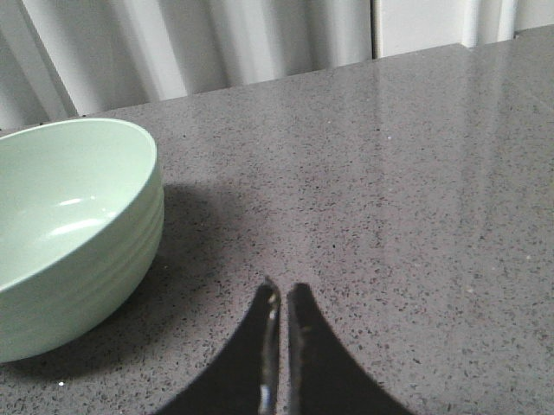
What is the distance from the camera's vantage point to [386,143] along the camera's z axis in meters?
0.420

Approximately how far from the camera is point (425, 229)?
1.031ft

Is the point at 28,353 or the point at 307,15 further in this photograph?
the point at 307,15

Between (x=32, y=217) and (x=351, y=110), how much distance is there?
1.119 ft

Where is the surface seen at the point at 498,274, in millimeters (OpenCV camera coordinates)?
(138, 48, 271)

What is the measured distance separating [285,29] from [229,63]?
100mm

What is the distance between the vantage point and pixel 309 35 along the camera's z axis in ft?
1.979

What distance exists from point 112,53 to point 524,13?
1.837 ft

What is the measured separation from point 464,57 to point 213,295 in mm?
456

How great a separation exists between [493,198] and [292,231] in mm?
158

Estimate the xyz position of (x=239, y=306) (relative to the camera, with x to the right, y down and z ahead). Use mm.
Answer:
(-28, 73, 287)

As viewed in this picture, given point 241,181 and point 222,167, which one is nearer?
point 241,181

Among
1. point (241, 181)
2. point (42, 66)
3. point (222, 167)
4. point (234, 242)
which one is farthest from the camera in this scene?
point (42, 66)

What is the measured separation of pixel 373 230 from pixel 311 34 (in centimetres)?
38.0

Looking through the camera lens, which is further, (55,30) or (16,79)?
(16,79)

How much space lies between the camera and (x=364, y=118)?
0.469 m

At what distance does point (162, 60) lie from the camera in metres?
0.593

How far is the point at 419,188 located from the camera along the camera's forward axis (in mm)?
354

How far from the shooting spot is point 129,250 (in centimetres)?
24.4

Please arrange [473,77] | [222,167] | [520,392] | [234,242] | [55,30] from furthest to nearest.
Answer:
[55,30] > [473,77] > [222,167] > [234,242] > [520,392]

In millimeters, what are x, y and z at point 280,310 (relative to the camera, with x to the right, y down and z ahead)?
(0, 26, 98)

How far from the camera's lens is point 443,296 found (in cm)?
26.5

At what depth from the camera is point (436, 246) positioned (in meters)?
0.299
